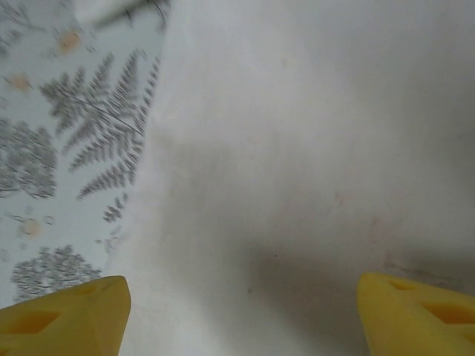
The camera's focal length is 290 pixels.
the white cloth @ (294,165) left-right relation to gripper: right
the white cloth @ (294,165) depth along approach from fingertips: 6.3 cm
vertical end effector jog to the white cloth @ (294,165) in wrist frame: up: 1.7 cm
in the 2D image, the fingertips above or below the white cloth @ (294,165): below
